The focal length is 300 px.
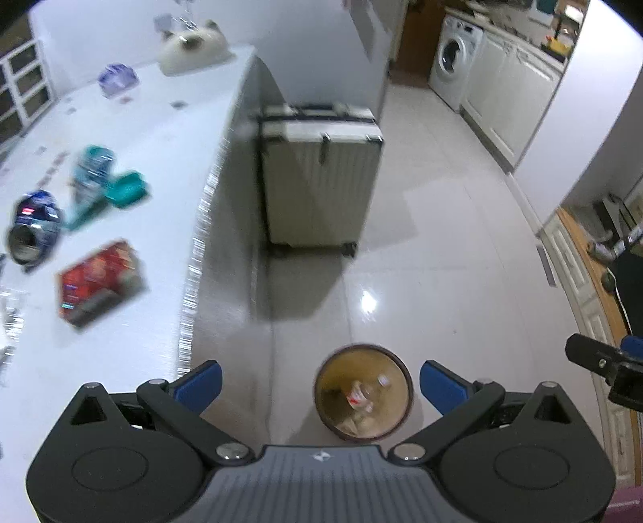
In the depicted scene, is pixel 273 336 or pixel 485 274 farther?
pixel 485 274

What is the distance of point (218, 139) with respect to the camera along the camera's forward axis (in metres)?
0.356

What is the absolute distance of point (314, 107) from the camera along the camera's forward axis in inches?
31.25

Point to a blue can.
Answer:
[34,227]

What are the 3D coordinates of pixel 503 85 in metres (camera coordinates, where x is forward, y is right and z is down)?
(1.342, 1.210, -1.379)

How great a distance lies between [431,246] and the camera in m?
1.247

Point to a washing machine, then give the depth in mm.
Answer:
[456,66], 1741 mm

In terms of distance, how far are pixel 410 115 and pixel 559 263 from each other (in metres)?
1.462

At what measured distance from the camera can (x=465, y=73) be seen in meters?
1.685

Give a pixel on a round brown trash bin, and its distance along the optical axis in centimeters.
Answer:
[363, 392], 80.1 centimeters

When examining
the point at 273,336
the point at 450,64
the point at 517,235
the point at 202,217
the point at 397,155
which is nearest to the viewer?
the point at 202,217

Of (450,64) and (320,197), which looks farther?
(450,64)

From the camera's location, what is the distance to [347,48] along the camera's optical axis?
2.158ft

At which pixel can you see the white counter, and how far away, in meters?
[164,201], 0.294 meters

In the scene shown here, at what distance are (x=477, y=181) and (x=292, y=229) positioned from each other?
1.227 m

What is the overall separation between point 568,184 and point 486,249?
61.1cm

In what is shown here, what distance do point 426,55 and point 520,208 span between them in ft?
6.466

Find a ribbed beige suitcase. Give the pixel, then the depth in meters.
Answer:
[320, 177], 0.839 meters

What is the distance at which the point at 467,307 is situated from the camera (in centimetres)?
111.1

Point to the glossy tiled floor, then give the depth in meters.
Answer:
(442, 250), 1.245 meters

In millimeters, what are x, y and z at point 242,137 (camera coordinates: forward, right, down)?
(475, -142, -280)

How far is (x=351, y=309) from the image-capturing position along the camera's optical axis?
3.535 ft

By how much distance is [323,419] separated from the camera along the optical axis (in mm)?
650
